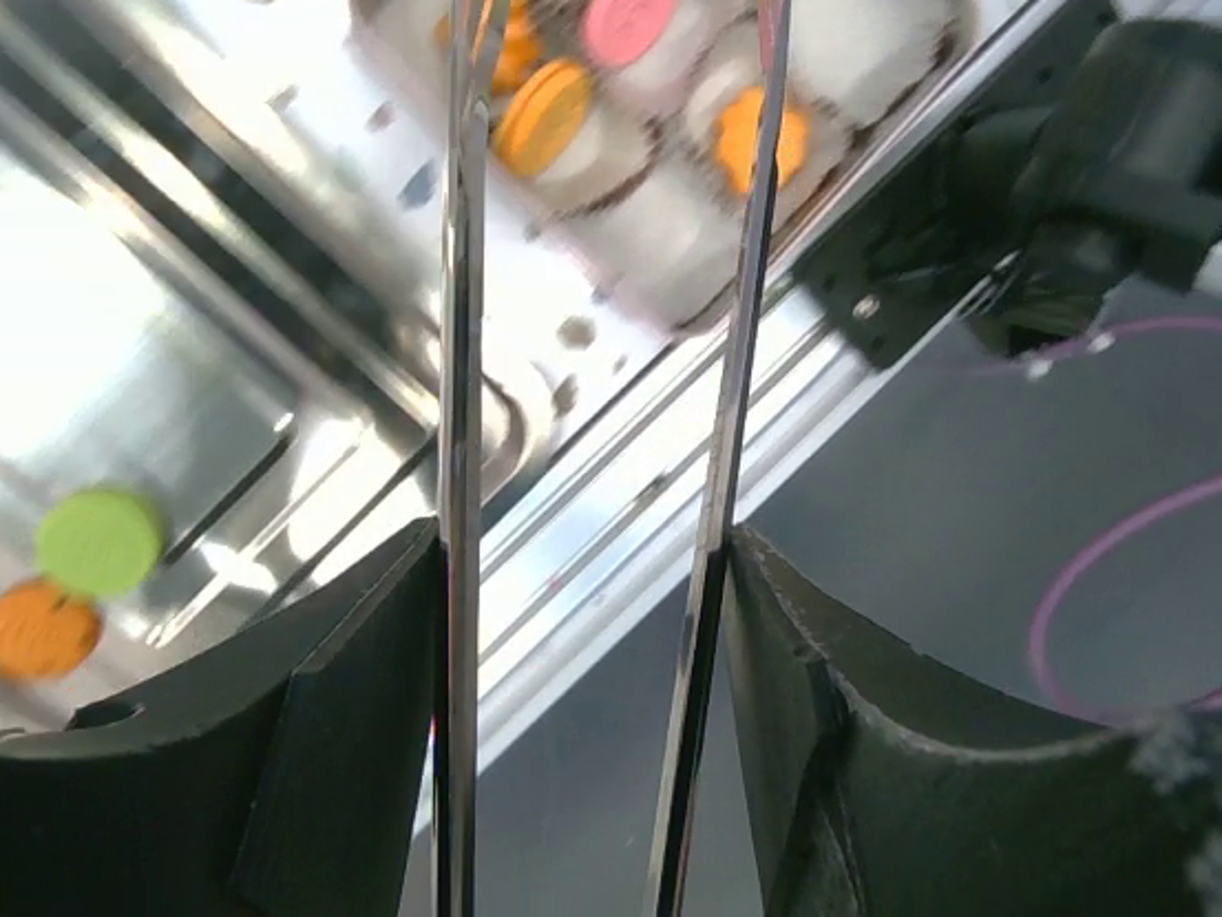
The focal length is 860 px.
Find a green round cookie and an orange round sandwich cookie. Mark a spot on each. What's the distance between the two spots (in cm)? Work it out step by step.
Green round cookie: at (102, 540), depth ≈ 33.7 cm
Orange round sandwich cookie: at (38, 635), depth ≈ 34.1 cm
Difference across the image ≈ 4.8 cm
Depth difference = 34.1 − 33.7 = 0.4 cm
Distance = √(difference across the image² + depth difference²) = √(4.8² + 0.4²) = 4.8 cm
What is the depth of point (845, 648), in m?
0.089
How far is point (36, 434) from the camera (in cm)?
33.3
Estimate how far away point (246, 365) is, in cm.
34.8
